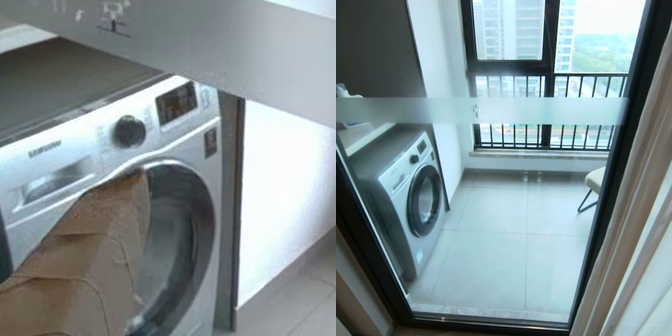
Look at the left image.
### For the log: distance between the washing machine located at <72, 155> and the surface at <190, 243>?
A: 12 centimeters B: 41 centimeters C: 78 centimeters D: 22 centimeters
B

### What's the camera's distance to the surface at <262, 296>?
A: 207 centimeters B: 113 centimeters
A

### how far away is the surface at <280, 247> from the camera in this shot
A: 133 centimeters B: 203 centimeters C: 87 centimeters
B

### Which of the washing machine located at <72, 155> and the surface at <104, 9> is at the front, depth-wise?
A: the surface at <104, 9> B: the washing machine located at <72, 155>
A

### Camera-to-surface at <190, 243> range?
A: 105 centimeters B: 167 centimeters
B

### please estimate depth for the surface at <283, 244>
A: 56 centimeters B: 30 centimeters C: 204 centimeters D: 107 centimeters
C

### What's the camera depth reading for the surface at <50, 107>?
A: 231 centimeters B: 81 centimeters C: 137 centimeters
C

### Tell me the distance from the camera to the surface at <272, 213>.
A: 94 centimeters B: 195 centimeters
B

